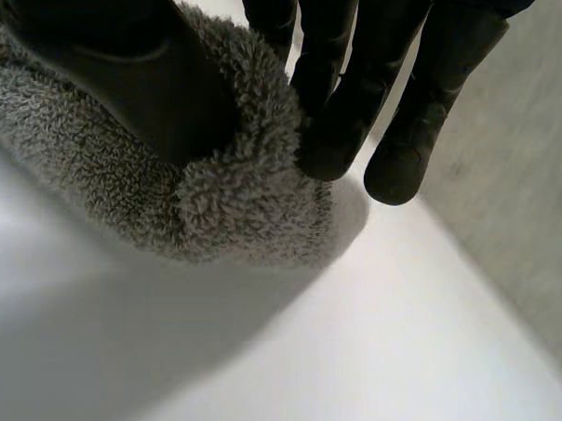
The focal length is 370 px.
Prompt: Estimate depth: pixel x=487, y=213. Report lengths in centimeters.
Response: 55.8 cm.

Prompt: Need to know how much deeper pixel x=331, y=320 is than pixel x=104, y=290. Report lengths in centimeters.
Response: 8.5 cm.

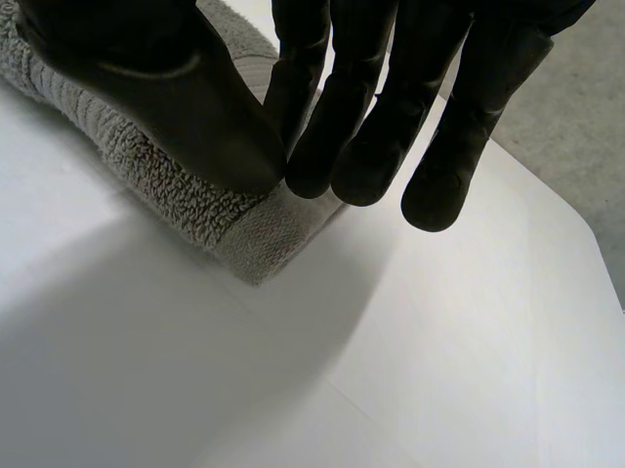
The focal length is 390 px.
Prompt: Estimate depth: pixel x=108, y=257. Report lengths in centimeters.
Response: 12.3 cm.

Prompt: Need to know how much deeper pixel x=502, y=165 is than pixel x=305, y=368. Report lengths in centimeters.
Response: 35.4 cm.

